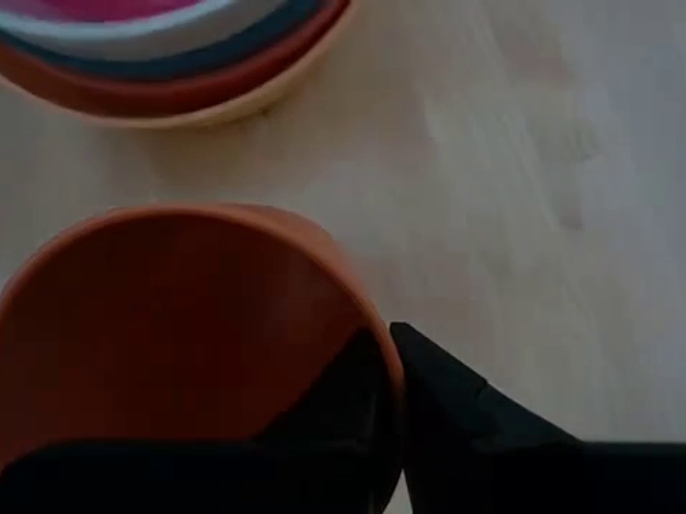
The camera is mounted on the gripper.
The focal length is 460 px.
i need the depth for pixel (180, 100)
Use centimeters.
15.4 cm

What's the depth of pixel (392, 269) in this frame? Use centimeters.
21.2 cm

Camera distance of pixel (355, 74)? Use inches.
8.7 in

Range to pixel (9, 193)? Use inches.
8.8 in

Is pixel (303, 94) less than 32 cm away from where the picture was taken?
yes

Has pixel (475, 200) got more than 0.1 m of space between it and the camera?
yes

